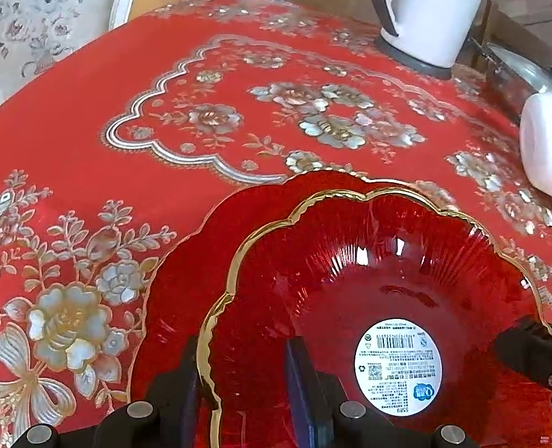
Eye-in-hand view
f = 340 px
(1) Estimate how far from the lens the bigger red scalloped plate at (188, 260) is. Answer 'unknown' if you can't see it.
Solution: Depth: 13.5 cm.
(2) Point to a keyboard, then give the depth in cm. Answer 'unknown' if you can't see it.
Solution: unknown
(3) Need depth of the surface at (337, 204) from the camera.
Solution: About 14.7 cm.
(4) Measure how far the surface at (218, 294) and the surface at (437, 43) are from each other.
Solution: ~50.4 cm
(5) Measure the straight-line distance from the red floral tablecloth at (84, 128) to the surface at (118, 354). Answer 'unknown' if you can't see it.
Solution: I get 20.0 cm.
